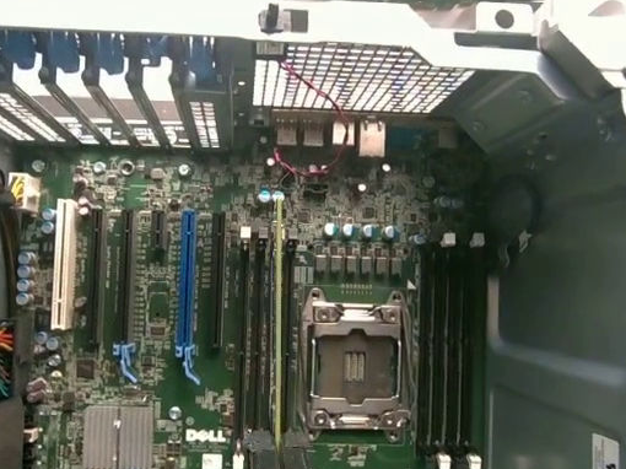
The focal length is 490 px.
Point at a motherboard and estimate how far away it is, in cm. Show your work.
Pixel: (220, 300)
Endpoints: (34, 342), (482, 317)
Apparent size = sqrt((482 - 34)^2 + (342 - 317)^2) = 449 px
True size ≈ 30.8 cm
Distance from the camera = focal length * true size / apparent size = 490 * 30.8 / 449 = 33.6 cm
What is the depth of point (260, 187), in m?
0.339
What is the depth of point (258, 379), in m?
0.330
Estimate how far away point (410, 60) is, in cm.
23.5
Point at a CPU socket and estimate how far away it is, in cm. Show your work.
Pixel: (354, 367)
Endpoints: (353, 429), (357, 304)
Apparent size = sqrt((357 - 353)^2 + (429 - 304)^2) = 125 px
True size ≈ 8.5 cm
Distance from the camera = focal length * true size / apparent size = 490 * 8.5 / 125 = 33.3 cm
